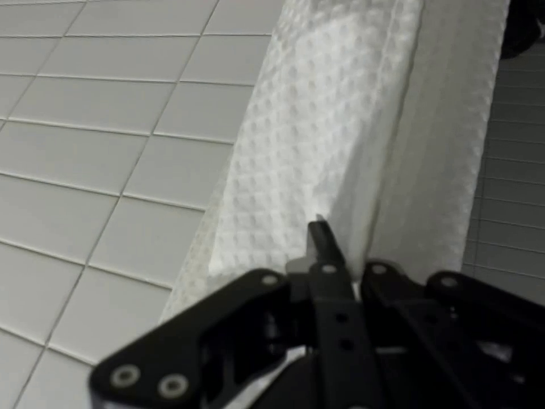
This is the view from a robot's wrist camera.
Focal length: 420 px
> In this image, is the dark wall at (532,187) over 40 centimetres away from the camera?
yes
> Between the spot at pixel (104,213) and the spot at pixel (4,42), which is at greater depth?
the spot at pixel (4,42)
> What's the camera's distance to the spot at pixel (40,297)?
38.2 centimetres
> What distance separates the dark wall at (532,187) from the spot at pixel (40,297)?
115.0 centimetres
